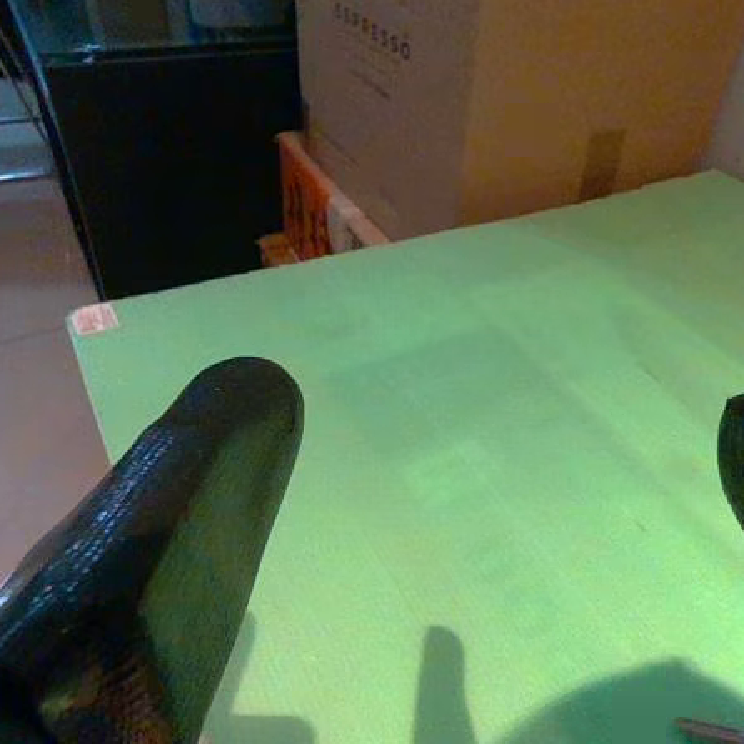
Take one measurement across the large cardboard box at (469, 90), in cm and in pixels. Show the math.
Physical span ≈ 44.3 cm
Endpoints: (304, 90), (723, 90)
Span in pixels = 723 − 304 = 419 px
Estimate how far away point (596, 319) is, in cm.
45.3
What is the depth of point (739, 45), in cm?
64.2
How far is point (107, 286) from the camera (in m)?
0.851
